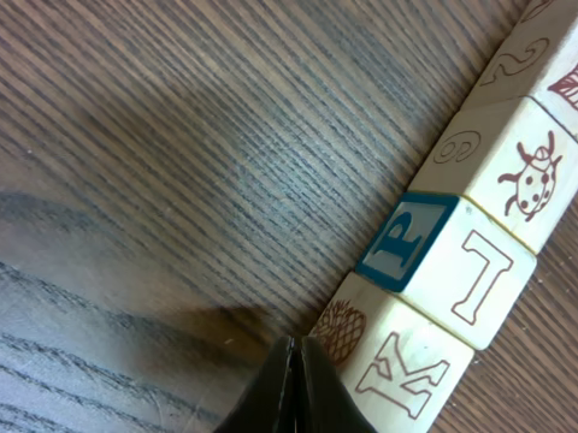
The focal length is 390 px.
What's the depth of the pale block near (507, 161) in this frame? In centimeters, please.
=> 9.7 cm
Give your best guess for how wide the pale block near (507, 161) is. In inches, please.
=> 1.5 in
